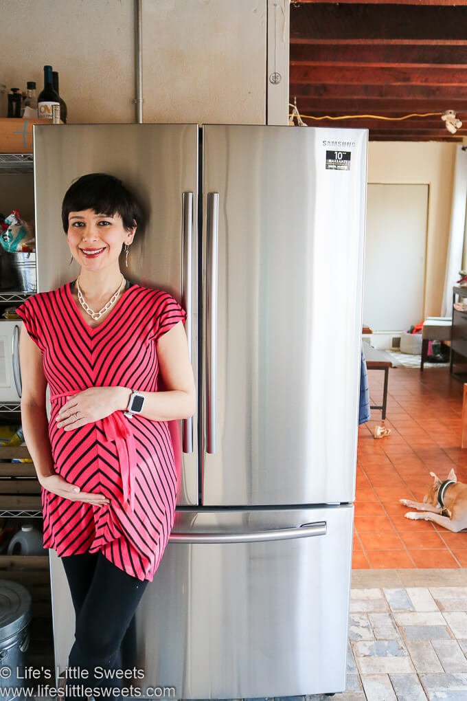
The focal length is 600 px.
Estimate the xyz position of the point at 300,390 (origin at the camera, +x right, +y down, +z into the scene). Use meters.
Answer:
(0.20, 0.12, 1.82)

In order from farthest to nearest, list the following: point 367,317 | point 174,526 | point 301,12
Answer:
point 367,317 → point 301,12 → point 174,526

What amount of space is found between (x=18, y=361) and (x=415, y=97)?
4.39 meters

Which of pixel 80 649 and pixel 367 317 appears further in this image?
pixel 367 317

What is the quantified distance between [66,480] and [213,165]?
955mm

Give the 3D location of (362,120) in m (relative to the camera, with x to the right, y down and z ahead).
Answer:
(1.47, -2.63, 6.89)

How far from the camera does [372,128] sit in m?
7.12

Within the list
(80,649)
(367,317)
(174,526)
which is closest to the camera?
(80,649)

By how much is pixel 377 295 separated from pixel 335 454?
7477 millimetres

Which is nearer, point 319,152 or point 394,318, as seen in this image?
point 319,152

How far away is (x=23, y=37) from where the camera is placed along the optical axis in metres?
2.17

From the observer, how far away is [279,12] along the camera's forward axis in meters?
2.15

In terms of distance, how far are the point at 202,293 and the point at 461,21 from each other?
2.77 metres

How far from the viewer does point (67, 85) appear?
7.22 feet

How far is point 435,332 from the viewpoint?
24.8 ft

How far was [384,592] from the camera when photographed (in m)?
2.69

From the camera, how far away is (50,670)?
2.11 m

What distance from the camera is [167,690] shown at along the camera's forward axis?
6.35ft

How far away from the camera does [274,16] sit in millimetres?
2150

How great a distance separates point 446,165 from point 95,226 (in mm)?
8350

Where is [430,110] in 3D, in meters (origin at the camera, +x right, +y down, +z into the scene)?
(1.93, -2.35, 5.89)

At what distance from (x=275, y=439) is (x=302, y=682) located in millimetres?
838

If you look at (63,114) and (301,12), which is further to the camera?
(301,12)
